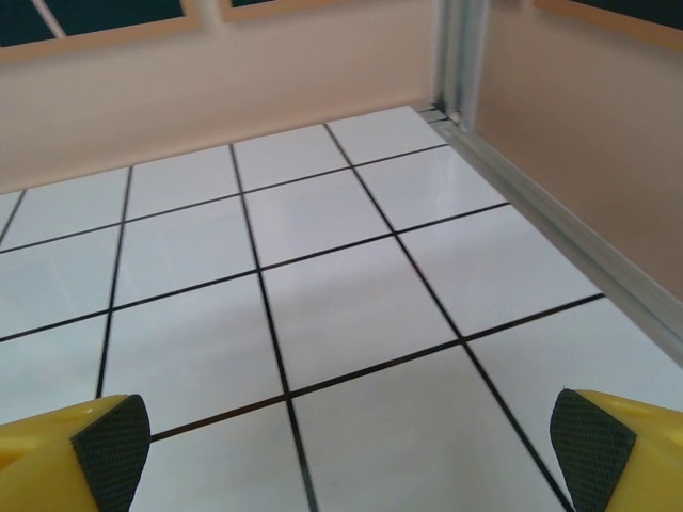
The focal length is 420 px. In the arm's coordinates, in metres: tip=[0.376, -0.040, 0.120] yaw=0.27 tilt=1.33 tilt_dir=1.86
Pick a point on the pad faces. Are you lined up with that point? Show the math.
Pad faces: at (110, 448)
Going straight down, the gripper lands: below the image
Offset right in the image ≈ -0.045 m
Offset up in the image ≈ -0.010 m (measured in the arm's xy plane; from this camera angle, the point appears above the landing spot)
Image right, in the arm's axes = (cos(yaw), sin(yaw)) = (cos(0.27), sin(0.27)) = (0.964, 0.267)
Image up, in the arm's axes = (-sin(yaw), cos(yaw)) = (-0.267, 0.964)
Move = offset right · image right + offset up · image up = -0.045 · (0.964, 0.267) + (-0.010) · (-0.267, 0.964) = (-0.041, -0.022) m
New position = tip + move = (0.376, -0.040) + (-0.041, -0.022) = (0.335, -0.062) m
Length of the move = √((-0.041)² + (-0.022)²) = 0.047 m
Lined up (within 0.02 m)? 0.047 ≥ 0.02, so no
